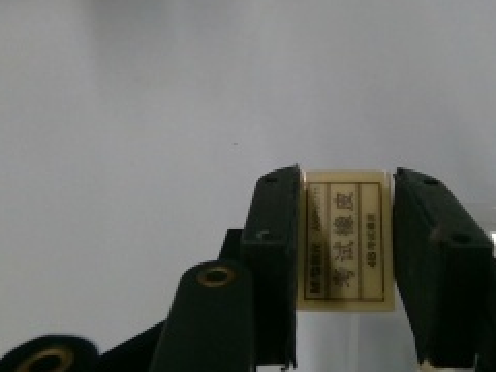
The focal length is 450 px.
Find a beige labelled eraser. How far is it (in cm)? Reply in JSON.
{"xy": [346, 228], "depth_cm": 8.6}
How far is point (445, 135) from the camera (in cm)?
19.8
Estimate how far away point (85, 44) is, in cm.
21.4
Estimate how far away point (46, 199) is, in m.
0.187
